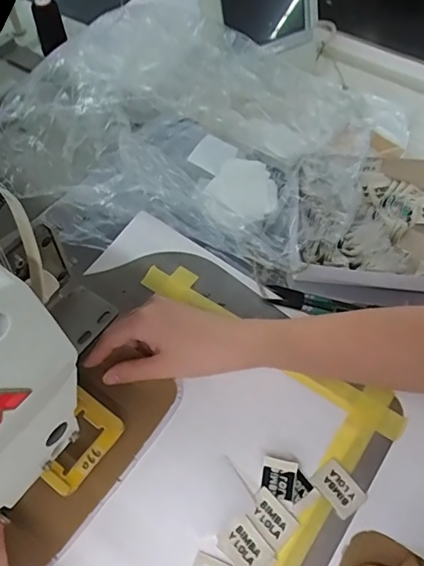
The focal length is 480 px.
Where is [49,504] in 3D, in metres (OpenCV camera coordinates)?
(-0.127, 0.174, 0.369)

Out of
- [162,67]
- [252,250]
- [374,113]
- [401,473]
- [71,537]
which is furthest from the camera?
[374,113]

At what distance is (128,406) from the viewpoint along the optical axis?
16.66 inches

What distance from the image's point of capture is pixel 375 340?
0.402 m

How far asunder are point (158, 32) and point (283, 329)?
0.372m

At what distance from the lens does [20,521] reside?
360 mm

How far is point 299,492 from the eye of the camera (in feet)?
1.259

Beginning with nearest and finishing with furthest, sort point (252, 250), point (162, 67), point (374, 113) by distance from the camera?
point (252, 250)
point (162, 67)
point (374, 113)

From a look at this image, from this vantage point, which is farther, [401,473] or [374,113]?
[374,113]

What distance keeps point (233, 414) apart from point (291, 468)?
0.066 metres

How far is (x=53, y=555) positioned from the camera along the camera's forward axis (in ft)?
1.153

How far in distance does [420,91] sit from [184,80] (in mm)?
365

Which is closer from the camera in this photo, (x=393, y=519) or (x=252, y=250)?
(x=393, y=519)

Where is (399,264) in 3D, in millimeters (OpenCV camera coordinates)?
(187, -18, 485)

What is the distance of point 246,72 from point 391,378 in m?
0.386

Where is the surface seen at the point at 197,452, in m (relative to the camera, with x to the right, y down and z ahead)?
(-0.012, 0.142, 0.398)

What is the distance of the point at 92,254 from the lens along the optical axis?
22.42 inches

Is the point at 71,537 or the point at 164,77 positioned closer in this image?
the point at 71,537

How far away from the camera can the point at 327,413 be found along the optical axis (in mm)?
423

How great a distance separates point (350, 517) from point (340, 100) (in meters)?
0.488

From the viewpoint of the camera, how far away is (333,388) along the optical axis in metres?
0.430

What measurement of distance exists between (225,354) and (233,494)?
0.111 metres

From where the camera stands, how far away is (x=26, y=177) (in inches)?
21.01
